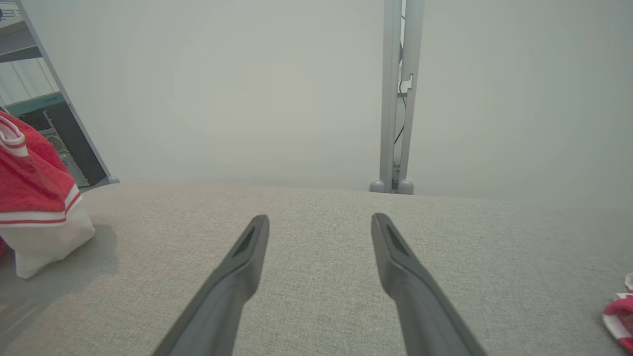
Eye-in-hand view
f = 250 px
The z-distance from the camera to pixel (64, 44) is 73.5 cm.
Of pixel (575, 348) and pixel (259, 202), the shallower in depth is pixel (575, 348).
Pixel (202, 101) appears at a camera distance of 72.2 cm.
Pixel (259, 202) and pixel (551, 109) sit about 62.1 cm from each other.
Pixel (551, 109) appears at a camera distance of 52.5 cm.
